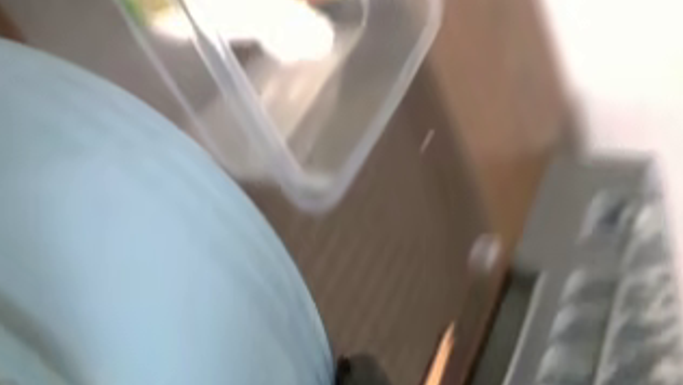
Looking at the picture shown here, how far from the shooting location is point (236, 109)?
8.94 inches

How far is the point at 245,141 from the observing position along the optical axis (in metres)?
0.230

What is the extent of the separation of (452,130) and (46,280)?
1.727 feet

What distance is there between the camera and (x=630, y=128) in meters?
0.773

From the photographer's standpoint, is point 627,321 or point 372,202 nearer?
point 372,202

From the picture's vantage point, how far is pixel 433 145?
0.541 metres

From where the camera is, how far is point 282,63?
0.324 metres

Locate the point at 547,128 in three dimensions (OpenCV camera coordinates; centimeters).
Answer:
(22.6, -7.1, 77.6)

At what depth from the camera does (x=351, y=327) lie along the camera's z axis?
0.450m

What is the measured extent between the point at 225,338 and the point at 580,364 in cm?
55.9

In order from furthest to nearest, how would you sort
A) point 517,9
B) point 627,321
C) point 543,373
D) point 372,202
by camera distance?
point 627,321 → point 517,9 → point 543,373 → point 372,202

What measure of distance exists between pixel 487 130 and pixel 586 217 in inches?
5.73

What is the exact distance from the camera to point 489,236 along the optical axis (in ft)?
2.109

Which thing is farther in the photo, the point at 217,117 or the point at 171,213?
the point at 217,117

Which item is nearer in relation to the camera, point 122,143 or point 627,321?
point 122,143

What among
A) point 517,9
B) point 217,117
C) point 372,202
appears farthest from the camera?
point 517,9

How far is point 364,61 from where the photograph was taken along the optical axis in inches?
12.36

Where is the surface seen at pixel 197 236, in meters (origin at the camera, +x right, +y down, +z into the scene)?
(-0.016, 0.005, 0.080)

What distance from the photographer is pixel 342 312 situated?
1.443 ft

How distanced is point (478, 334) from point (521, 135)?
209mm

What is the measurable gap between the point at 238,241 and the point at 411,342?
1.472 feet

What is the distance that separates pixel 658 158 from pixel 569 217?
0.170m

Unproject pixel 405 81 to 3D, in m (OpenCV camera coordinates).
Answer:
(0.028, -0.049, 0.307)
